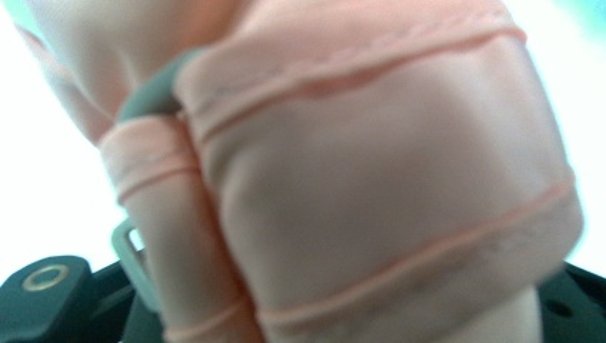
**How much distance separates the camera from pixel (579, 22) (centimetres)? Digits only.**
17.2

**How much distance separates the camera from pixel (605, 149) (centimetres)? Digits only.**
15.4

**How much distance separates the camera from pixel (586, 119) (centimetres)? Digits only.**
15.8

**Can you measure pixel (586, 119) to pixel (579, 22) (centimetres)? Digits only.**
5.9

